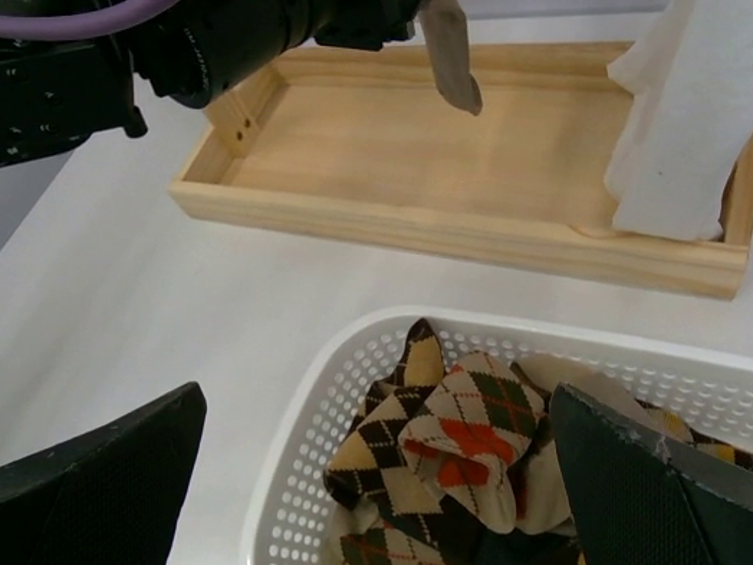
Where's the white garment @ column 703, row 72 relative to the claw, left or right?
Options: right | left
right

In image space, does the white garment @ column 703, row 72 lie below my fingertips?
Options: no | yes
no

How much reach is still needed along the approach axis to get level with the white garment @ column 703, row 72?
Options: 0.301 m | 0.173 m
0.173 m

